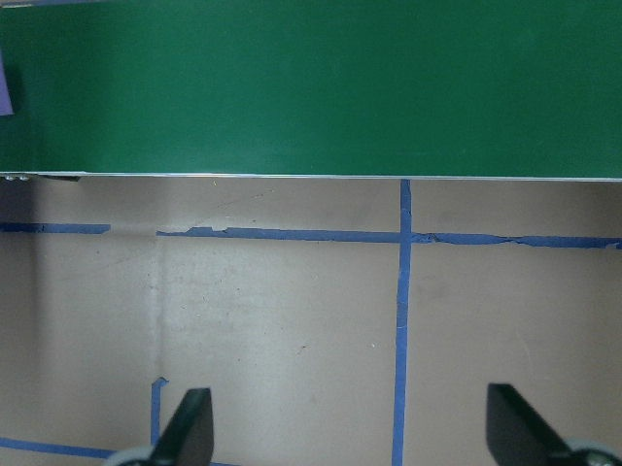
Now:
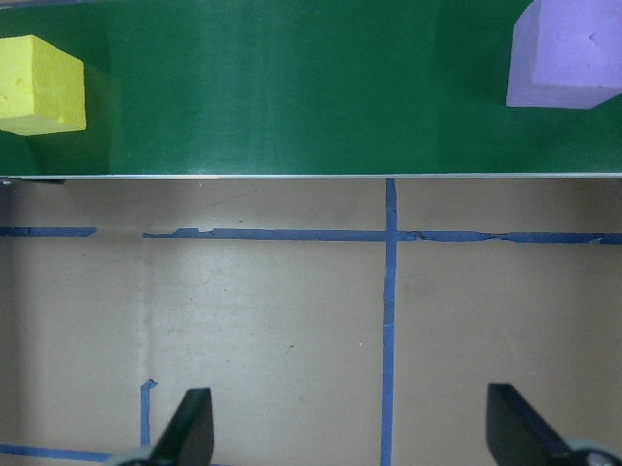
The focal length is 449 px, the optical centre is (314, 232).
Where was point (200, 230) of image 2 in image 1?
[214, 229]
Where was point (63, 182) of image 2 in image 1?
[78, 179]
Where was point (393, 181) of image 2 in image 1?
[407, 182]
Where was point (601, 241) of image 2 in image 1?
[617, 246]
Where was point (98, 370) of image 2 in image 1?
[110, 367]
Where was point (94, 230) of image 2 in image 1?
[108, 227]
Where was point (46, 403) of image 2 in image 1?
[57, 399]
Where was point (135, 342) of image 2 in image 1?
[147, 339]
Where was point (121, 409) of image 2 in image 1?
[132, 406]
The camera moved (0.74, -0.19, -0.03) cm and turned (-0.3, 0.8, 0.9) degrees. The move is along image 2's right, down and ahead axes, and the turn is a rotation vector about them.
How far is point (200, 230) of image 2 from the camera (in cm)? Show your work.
Match in image 1: (214, 229)
Lens distortion: small
Without the rotation = (214, 229) rotated by (0.3, -0.8, -0.9) degrees = (207, 228)
Shift in x = 207 - 200 = 7 px, too small to triangulate
Estimated depth ≈ 45.4 cm
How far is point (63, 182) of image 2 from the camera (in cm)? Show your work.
Match in image 1: (78, 179)
Lens distortion: small
Without the rotation = (78, 179) rotated by (0.3, -0.8, -0.9) degrees = (69, 180)
Shift in x = 69 - 63 = 6 px, too small to triangulate
Estimated depth ≈ 46.9 cm
